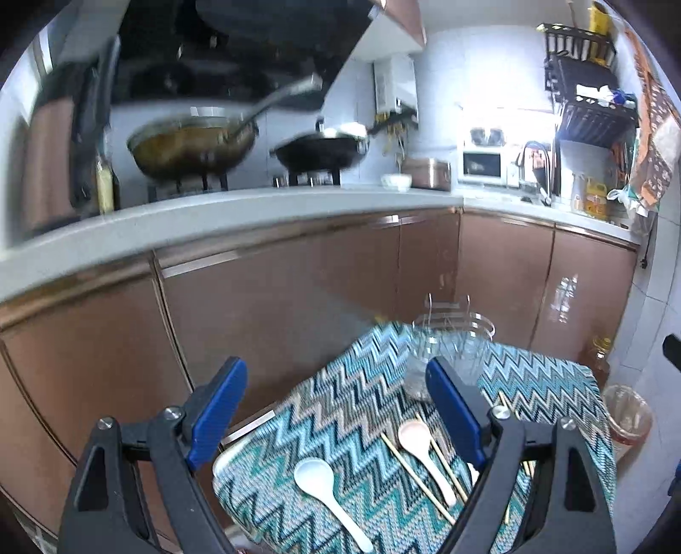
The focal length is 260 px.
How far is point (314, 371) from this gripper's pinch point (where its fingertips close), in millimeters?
417

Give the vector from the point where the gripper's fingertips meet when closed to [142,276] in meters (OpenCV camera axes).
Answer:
(-0.225, -0.047, 0.112)

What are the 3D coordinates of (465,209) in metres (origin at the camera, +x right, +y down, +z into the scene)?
(0.582, -0.353, 1.045)

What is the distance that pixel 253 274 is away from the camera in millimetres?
364

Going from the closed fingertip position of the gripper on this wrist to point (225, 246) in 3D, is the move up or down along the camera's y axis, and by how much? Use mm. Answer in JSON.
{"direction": "up", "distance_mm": 89}

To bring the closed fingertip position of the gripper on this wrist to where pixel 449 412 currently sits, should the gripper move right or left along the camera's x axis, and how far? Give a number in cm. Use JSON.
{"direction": "right", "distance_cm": 4.5}

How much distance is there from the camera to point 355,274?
547 mm

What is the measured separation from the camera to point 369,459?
0.307 m

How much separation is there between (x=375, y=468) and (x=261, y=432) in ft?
0.591

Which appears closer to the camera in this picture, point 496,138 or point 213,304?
point 213,304

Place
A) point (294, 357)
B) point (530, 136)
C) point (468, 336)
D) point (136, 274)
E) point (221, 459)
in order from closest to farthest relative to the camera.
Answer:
1. point (136, 274)
2. point (221, 459)
3. point (468, 336)
4. point (294, 357)
5. point (530, 136)

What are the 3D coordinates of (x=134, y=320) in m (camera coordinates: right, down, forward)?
(-0.241, 0.040, 0.242)

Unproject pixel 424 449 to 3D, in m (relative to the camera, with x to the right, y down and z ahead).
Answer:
(0.124, 0.231, 0.306)

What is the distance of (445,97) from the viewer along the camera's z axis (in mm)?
1330

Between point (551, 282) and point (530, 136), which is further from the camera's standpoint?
point (530, 136)

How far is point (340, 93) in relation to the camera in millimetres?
1102

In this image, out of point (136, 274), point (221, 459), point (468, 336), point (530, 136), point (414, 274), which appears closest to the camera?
point (136, 274)

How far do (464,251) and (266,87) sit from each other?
3.578 ft

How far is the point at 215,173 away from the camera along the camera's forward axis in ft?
1.715

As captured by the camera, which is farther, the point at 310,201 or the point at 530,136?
the point at 530,136

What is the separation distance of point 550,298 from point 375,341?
0.887 metres

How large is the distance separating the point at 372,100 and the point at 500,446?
1697mm

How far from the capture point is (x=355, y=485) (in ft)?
0.873

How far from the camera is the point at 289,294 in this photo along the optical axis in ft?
1.385

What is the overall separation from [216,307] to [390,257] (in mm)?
448

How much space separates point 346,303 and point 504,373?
14.89 inches

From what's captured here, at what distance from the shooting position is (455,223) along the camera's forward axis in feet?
3.347
